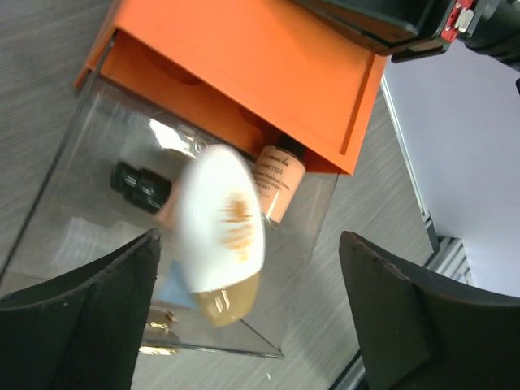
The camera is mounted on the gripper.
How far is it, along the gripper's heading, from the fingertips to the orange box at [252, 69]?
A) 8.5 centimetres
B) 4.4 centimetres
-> A)
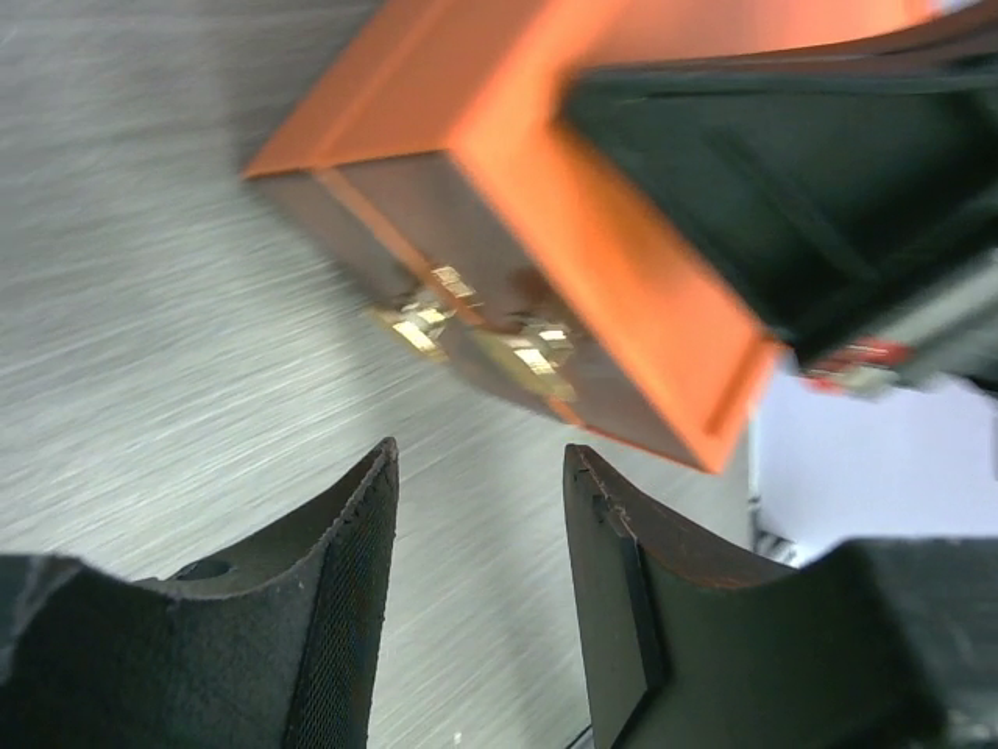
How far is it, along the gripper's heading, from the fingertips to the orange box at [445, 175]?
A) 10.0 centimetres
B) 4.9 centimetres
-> B)
